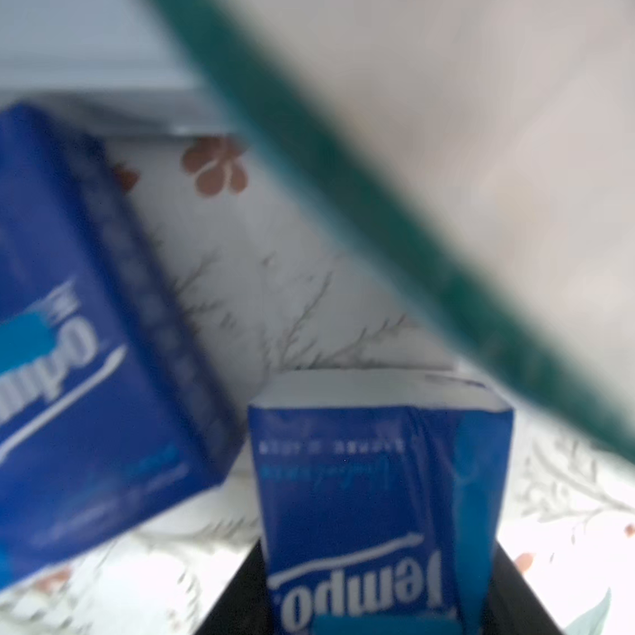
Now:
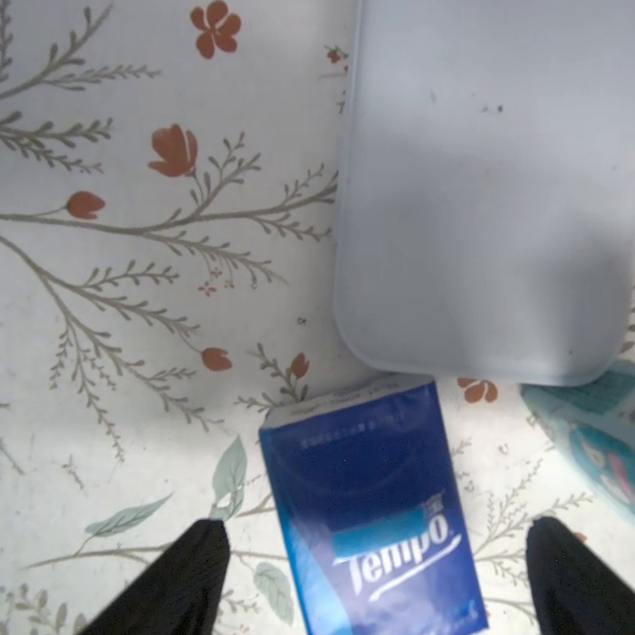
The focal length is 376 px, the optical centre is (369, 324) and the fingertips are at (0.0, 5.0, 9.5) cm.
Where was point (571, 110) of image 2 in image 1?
out of view
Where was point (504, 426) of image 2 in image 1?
[266, 229]
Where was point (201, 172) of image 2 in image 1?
out of view
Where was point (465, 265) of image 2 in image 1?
out of view
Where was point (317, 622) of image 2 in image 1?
out of view
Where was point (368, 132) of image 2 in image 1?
out of view
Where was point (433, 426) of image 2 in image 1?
[30, 177]
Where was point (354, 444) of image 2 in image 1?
out of view
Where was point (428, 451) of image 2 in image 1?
[24, 217]
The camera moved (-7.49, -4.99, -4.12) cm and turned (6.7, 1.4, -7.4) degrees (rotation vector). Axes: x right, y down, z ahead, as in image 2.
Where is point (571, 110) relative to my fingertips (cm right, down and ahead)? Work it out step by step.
Match in image 1: out of view, so can't triangulate
Depth ≈ 10.5 cm
Right of the camera ≈ 5.7 cm
Down from the camera ≈ -5.6 cm
From the fingertips = (right, down, depth) - fingertips = (5.7, -5.6, 10.5) - (0.0, 5.0, 9.5) = (5.7, -10.6, 1.0) cm
Between the fingers? no
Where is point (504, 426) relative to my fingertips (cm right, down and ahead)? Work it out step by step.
Match in image 1: (266, 229)
Lens distortion: small
Without the rotation = (266, 229) rotated by (-6.7, -1.4, 7.4) degrees = (269, 261)
Parallax in x = 269 - 504 = -235 px
Pixels from centre = 269 - 369 = -100 px
Depth = (focal length × move right - pixels from centre × move ahead) / parallax = (376 × (-7.49) - (-100) × (-4.12)) / (-235) = (-2816.24 - 412) / (-235) = -3228.24 / (-235) = 13.7 cm
Right of the camera ≈ 4.9 cm
Down from the camera ≈ 3.5 cm
From the fingertips = (right, down, depth) - fingertips = (4.9, 3.5, 13.7) - (0.0, 5.0, 9.5) = (4.9, -1.5, 4.2) cm
Between the fingers? no
